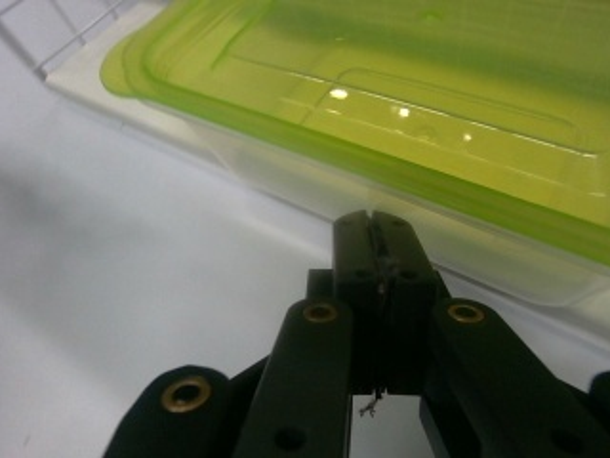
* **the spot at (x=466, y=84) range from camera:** 17 centimeters.
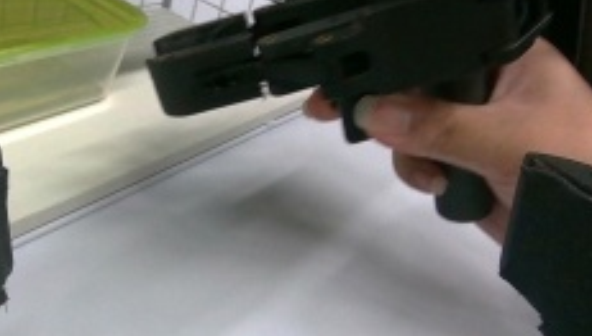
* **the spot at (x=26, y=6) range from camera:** 31 centimeters.
